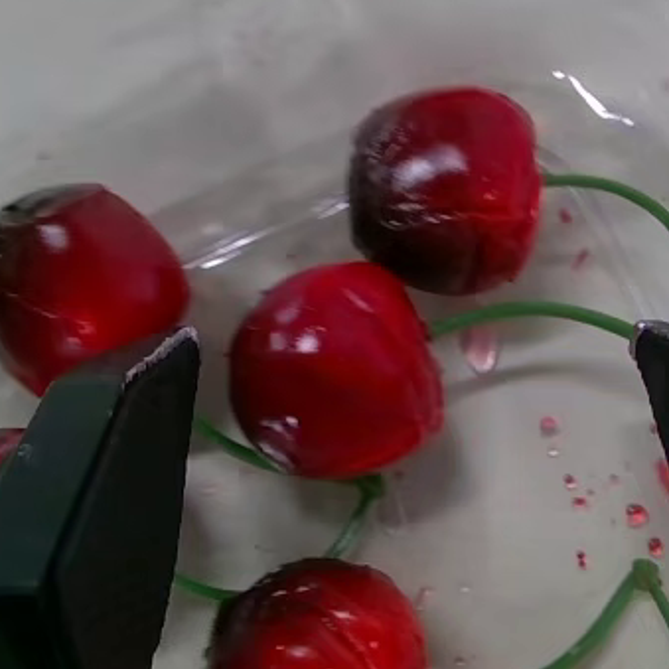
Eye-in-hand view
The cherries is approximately 2.9 cm in width.
